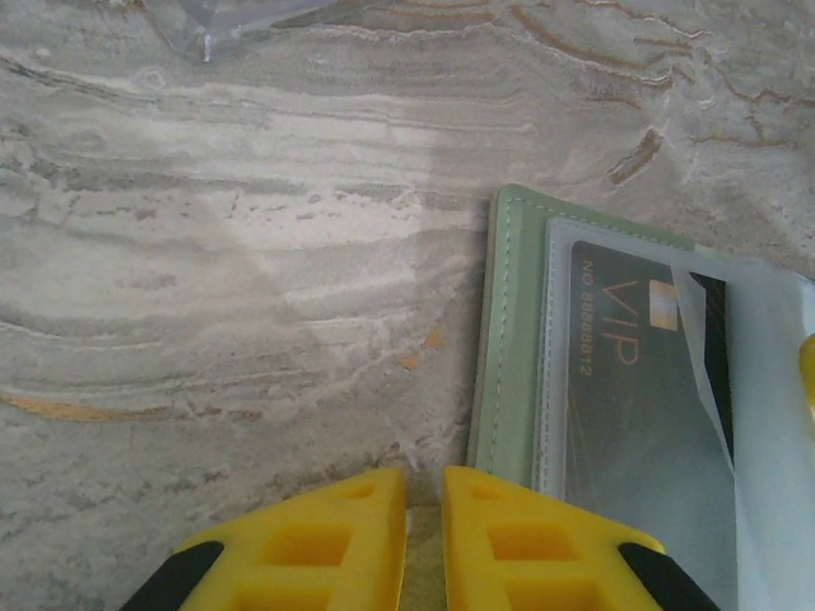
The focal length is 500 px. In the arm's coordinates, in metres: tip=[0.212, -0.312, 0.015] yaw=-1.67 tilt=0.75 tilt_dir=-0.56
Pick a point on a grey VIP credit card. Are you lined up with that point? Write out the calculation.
Grey VIP credit card: pixel (646, 458)
Where the gripper would land if lowered vertically: (415, 492)
Offset right in the picture ≈ 0.048 m
Offset up in the picture ≈ 0.006 m
Picture right, in the arm's axes = (cos(yaw), sin(yaw)) = (cos(-1.67), sin(-1.67)) = (-0.099, -0.995)
Picture up, in the arm's axes = (-sin(yaw), cos(yaw)) = (0.995, -0.099)
Move = offset right × picture right + offset up × picture up = 0.048 × (-0.099, -0.995) + 0.006 × (0.995, -0.099) = (0.001, -0.048) m
Target = tip + move = (0.212, -0.312) + (0.001, -0.048) = (0.213, -0.360) m
Distance to move = √(0.001² + (-0.048)²) = 0.048 m
Lined up (within 0.02 m)? 0.048 ≥ 0.02, so no
